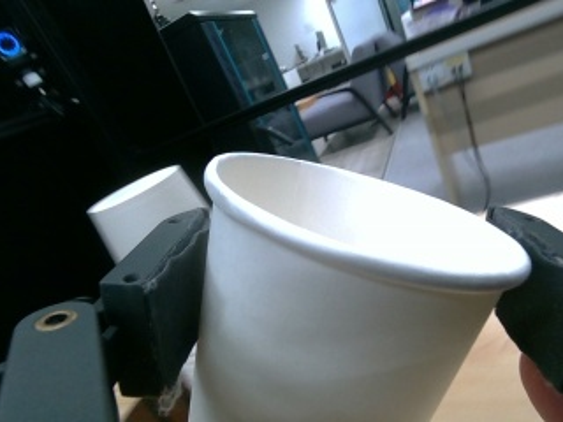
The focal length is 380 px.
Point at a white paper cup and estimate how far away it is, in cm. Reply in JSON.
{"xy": [359, 273], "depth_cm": 5.4}
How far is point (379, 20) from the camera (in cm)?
442.0
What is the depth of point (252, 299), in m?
0.063
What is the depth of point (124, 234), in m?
0.206
